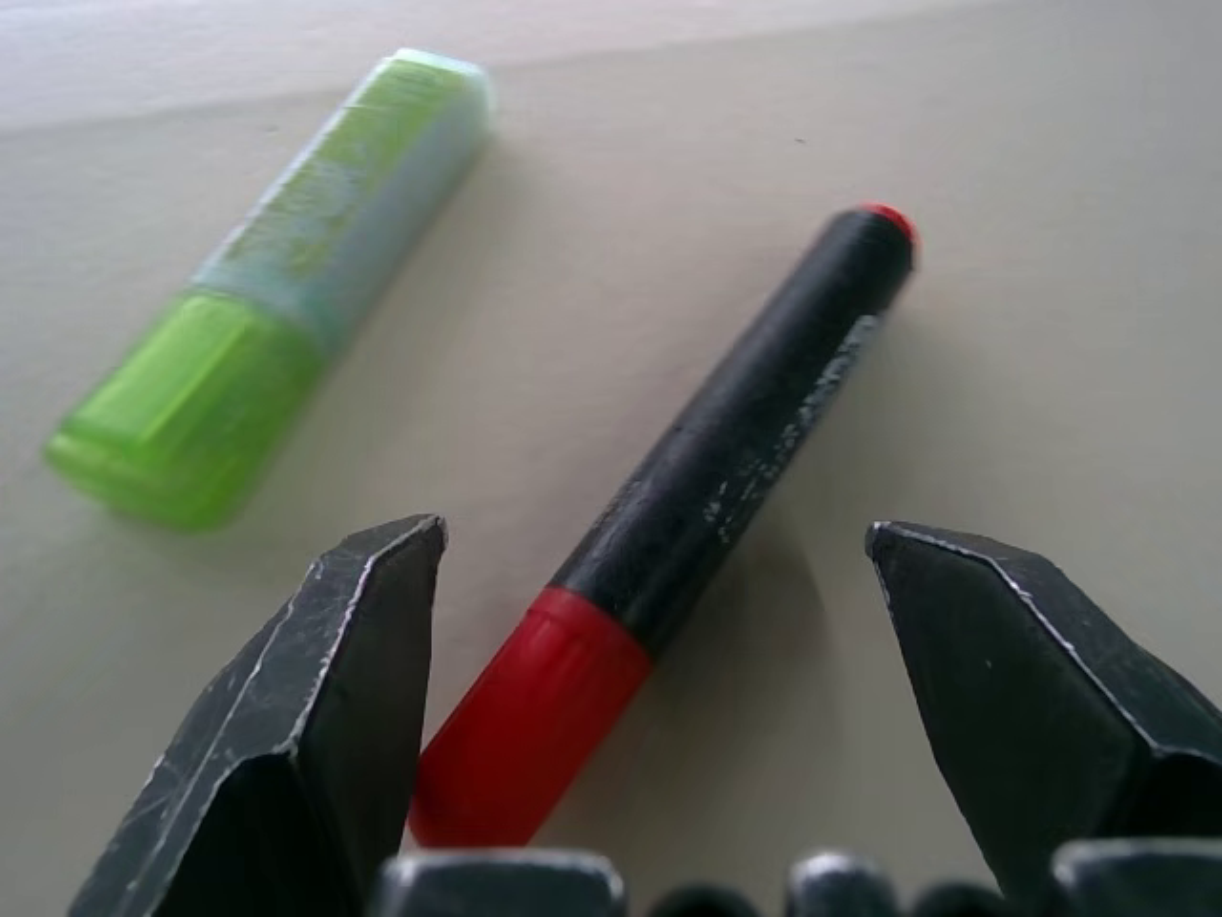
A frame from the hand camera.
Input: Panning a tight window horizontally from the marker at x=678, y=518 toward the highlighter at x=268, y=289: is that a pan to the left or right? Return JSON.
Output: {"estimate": "left"}
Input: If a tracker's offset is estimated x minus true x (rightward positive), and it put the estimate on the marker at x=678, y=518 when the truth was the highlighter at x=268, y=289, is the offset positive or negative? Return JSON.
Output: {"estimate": "positive"}
